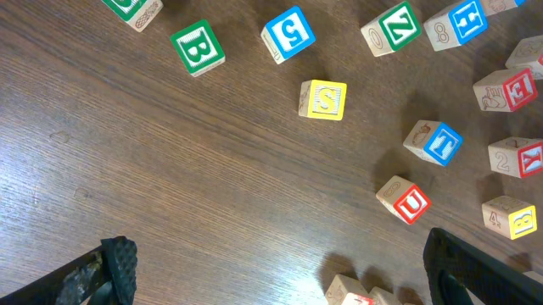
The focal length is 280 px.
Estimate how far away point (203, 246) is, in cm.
26.4
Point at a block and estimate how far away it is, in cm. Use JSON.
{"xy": [287, 35], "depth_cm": 21.0}
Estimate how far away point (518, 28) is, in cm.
27.2
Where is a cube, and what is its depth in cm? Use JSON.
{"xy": [510, 219], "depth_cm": 27.5}
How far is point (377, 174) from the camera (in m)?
0.278
